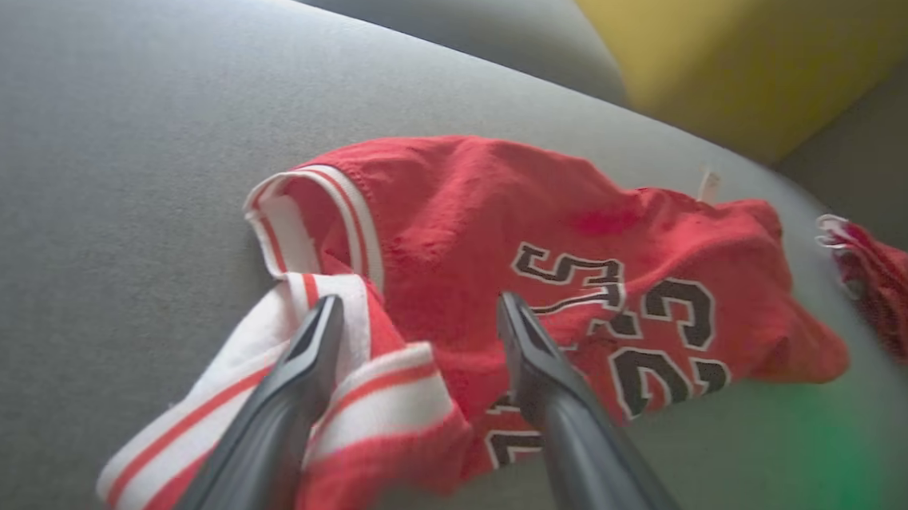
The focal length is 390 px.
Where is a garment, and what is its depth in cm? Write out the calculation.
Position in the image: (437, 221)
Endpoints: (382, 139), (488, 470)
Apparent span = sqrt((488 - 382)^2 + (470 - 139)^2) = 348 px
Actual span: about 15.9 cm
Depth = focal length * actual span / apparent span = 390 * 15.9 / 348 = 17.8 cm
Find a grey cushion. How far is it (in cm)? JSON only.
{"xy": [497, 12], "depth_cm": 68.1}
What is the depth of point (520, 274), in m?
0.197
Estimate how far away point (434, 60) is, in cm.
39.0
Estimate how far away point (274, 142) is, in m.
0.239
